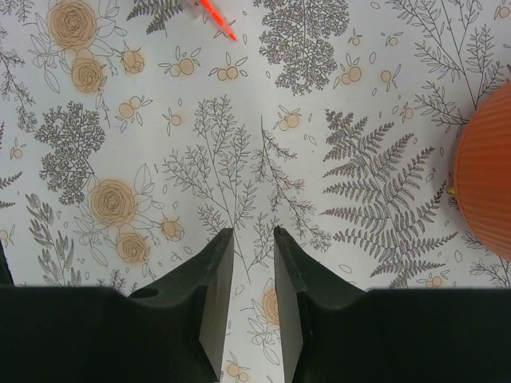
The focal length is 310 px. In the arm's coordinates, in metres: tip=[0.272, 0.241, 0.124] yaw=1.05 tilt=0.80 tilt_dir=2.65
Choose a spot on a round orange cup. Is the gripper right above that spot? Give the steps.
Round orange cup: at (483, 159)
Going straight down, the gripper lands at: (259, 208)
Gap right in the image ≈ 0.141 m
Gap up in the image ≈ 0.038 m
Image right, in the arm's axes = (cos(yaw), sin(yaw)) = (cos(1.05), sin(1.05)) = (0.498, 0.867)
Image up, in the arm's axes = (-sin(yaw), cos(yaw)) = (-0.867, 0.498)
Move = gap right · image right + gap up · image up = 0.141 · (0.498, 0.867) + 0.038 · (-0.867, 0.498) = (0.037, 0.141) m
Target = tip + move = (0.272, 0.241) + (0.037, 0.141) = (0.309, 0.382) m
Distance to move = √(0.037² + 0.141²) = 0.146 m
Lined up (within 0.02 m)? 0.146 ≥ 0.02, so no
